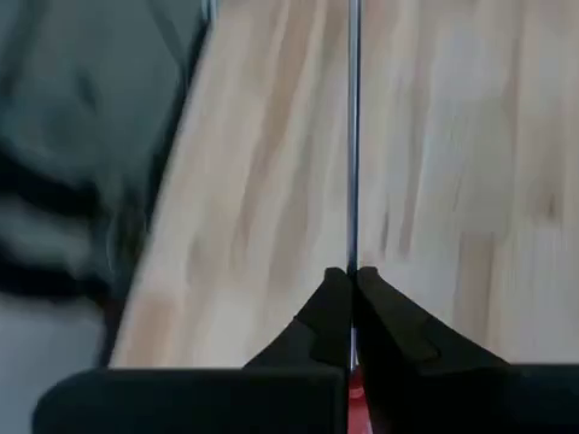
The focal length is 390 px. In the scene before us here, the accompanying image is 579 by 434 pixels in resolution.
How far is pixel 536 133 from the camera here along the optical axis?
0.351 m

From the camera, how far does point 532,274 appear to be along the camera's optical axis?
32.5 centimetres

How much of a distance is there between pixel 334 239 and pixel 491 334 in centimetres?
16.1

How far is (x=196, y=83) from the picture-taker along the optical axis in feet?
1.468

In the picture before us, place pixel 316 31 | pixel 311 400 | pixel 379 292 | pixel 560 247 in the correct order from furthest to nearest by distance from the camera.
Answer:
pixel 316 31 > pixel 560 247 > pixel 379 292 > pixel 311 400

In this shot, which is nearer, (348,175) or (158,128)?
(348,175)

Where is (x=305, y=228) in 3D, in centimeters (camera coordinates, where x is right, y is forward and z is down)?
(1.7, 38.0, 1.1)

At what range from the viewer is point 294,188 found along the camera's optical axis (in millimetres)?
392

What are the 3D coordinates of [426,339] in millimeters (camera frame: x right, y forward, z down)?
(23, 64, 21)

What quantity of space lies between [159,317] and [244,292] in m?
0.090

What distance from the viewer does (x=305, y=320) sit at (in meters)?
0.073

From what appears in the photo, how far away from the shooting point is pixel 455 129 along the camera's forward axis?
1.213ft

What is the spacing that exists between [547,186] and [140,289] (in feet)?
1.327

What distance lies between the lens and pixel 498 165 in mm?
352

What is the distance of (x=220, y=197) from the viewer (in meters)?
0.408

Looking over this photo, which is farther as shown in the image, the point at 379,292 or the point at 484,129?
the point at 484,129

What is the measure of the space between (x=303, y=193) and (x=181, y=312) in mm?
168
